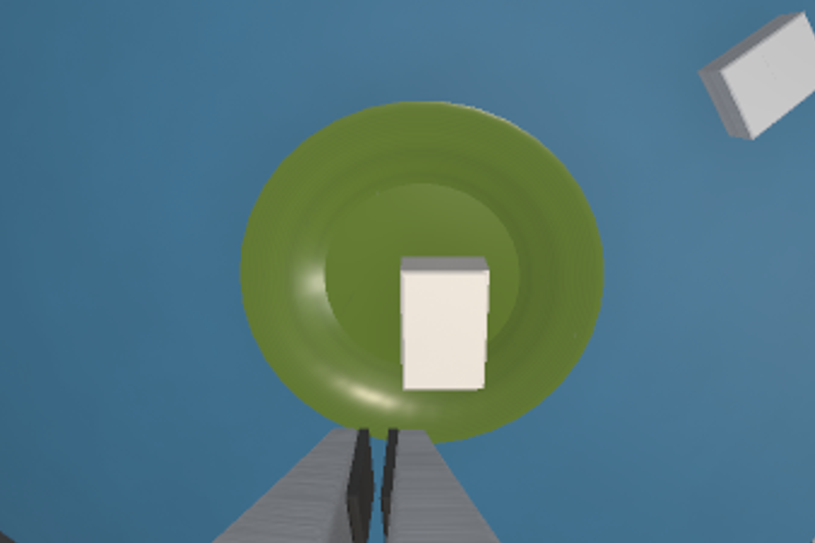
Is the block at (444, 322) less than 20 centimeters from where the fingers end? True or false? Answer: true
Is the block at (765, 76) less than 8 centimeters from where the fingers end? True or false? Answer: false
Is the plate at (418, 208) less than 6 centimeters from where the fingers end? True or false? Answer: false
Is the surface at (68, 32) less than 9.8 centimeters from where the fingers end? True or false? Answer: false
